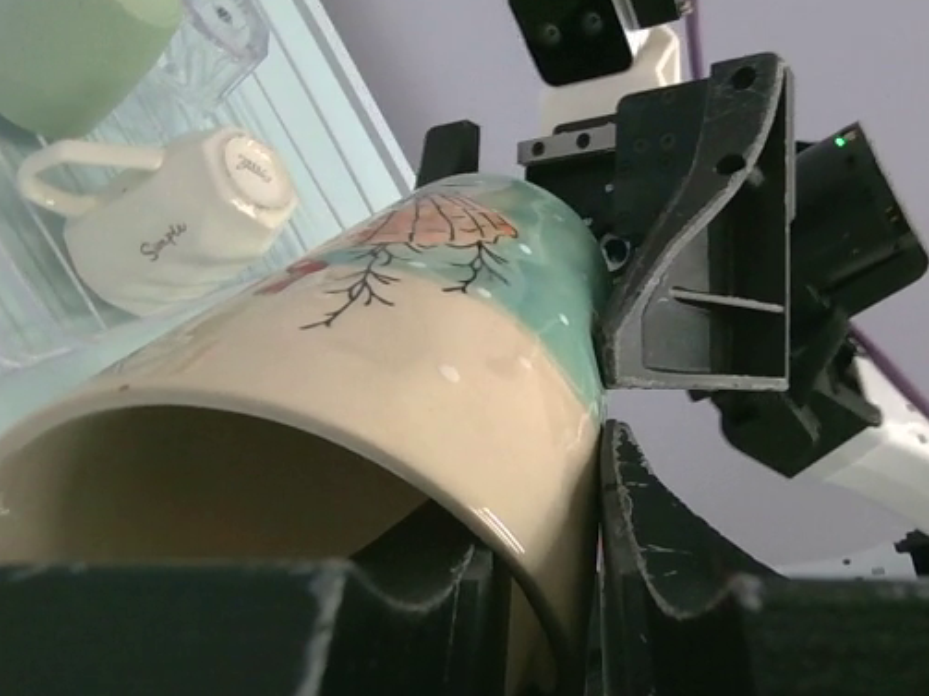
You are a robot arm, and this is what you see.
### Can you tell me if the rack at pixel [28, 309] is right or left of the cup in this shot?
left

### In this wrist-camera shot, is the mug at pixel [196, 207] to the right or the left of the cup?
left

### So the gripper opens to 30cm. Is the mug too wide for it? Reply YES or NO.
NO.

